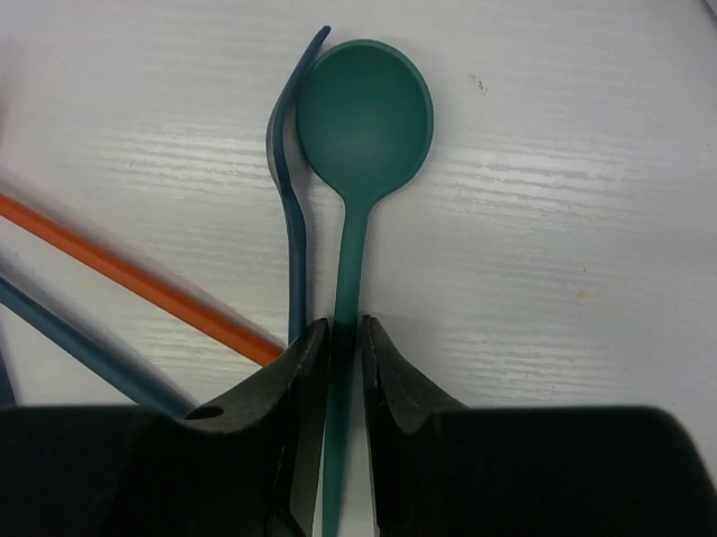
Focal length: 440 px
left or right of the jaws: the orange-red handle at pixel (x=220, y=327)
left
